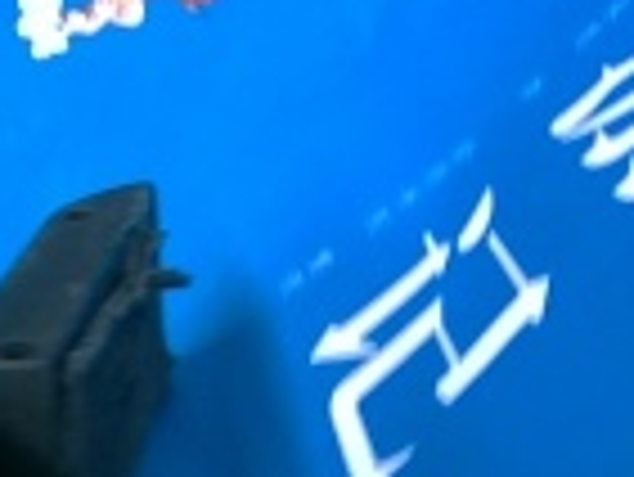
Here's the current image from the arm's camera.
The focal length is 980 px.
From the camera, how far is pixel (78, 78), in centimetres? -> Roughly 15.4 cm
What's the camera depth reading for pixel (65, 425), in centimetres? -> Roughly 7.3 cm
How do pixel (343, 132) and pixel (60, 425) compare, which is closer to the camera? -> Pixel (60, 425)
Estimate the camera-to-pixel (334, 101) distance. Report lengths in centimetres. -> Roughly 13.6 cm
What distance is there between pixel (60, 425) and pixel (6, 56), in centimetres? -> Roughly 10.1 cm
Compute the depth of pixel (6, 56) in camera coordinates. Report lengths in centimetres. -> Roughly 15.8 cm
